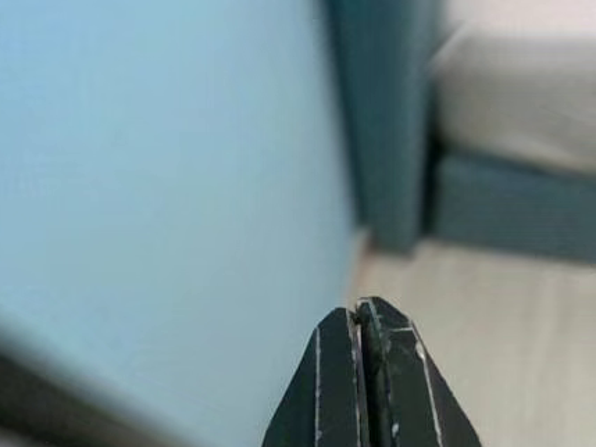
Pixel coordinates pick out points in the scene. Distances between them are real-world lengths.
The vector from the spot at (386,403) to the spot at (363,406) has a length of 0.4 cm.
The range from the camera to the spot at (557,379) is 84.8 cm.
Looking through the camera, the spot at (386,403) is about 7.4 cm away.
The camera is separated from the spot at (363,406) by 7.6 cm.
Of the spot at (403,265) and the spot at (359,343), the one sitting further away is the spot at (403,265).
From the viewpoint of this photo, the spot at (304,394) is 7.9 cm away.
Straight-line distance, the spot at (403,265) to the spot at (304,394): 95.7 cm.
